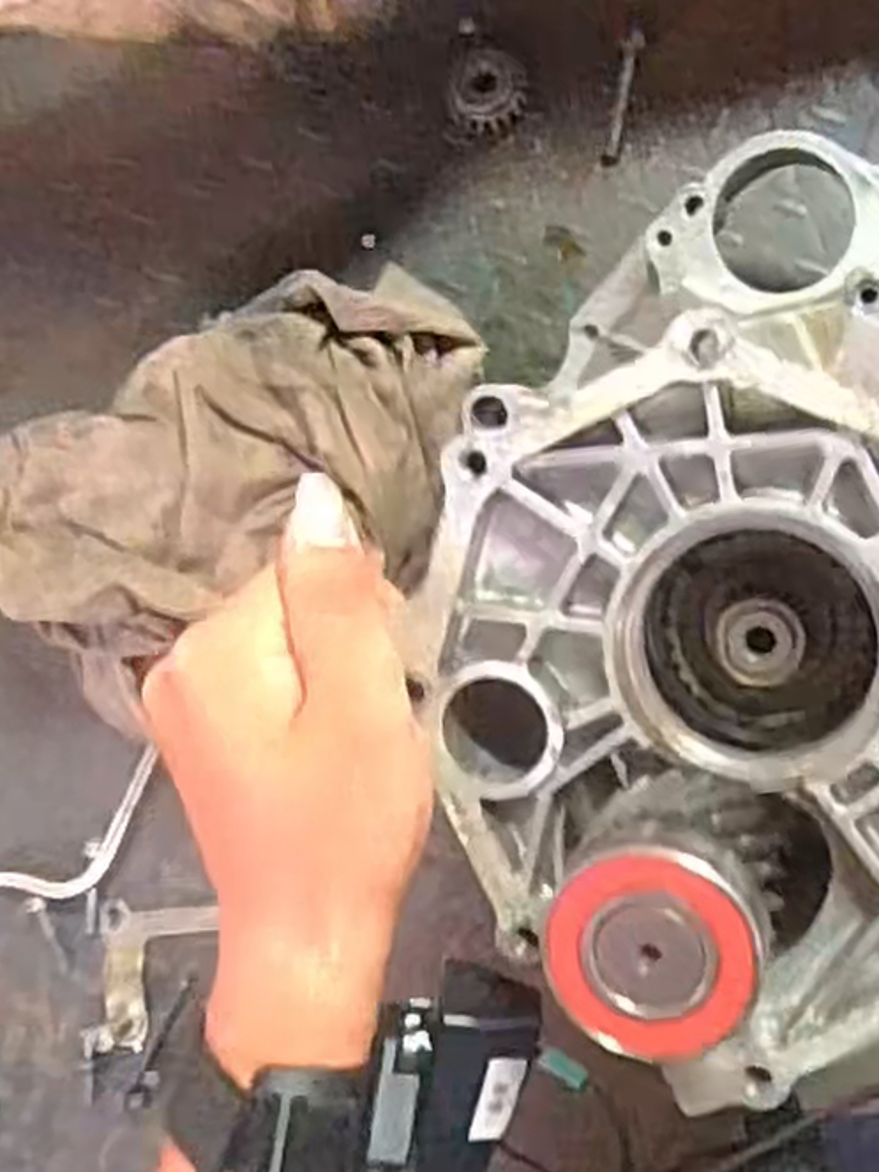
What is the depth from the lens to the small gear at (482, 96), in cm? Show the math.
Edges: (486, 45), (486, 137)
Actual size across the line of sight ≈ 5.2 cm
Size in pixels = 137 - 45 = 92 px
Focal length ≈ 1220 px
Depth = focal length × actual size / size in pixels = 1220 × 5.2 / 92 = 69.0 cm
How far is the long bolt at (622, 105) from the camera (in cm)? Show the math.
Edges: (638, 25), (607, 168)
Actual size across the line of sight ≈ 8.3 cm
Size in pixels = √((638 - 607)² + (168 - 25)²) = 146 px
Depth = focal length × actual size / size in pixels = 1220 × 8.3 / 146 = 69.4 cm
